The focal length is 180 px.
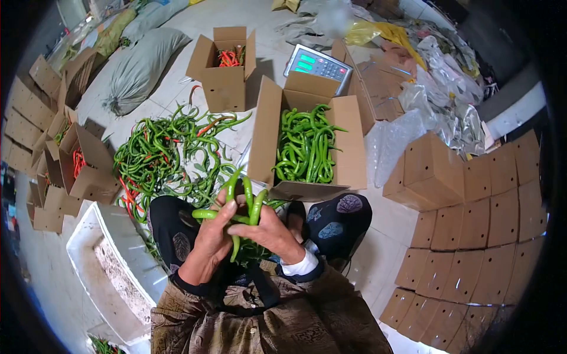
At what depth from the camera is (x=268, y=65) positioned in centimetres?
106.5

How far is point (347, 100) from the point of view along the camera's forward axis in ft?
1.88

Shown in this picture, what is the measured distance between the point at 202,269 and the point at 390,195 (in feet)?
3.05

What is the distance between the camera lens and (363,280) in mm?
776

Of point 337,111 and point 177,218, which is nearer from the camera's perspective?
point 177,218

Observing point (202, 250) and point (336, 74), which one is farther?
point (336, 74)

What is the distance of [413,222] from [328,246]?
0.92 meters

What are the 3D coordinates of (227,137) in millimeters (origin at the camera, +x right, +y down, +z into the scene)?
(-244, -146, 873)

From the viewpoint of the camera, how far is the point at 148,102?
2.917 ft

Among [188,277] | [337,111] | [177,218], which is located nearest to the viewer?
[188,277]

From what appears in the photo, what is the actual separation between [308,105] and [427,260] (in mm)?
1018

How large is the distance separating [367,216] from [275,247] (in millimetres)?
242

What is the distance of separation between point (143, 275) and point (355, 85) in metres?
1.11

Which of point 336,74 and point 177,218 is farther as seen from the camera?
point 336,74

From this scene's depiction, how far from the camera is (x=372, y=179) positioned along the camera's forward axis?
3.043 feet

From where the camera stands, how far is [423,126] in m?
0.80

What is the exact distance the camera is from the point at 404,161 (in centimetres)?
76.0

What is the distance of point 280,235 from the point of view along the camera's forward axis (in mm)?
296

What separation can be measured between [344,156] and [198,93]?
87.4 centimetres

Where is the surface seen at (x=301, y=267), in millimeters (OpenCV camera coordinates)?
(45, 189, 302)

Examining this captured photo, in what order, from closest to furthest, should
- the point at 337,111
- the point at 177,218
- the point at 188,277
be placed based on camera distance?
the point at 188,277, the point at 177,218, the point at 337,111

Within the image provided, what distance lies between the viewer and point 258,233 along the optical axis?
0.29m

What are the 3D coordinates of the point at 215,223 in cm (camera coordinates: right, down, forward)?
(-9.7, 9.1, 26.9)
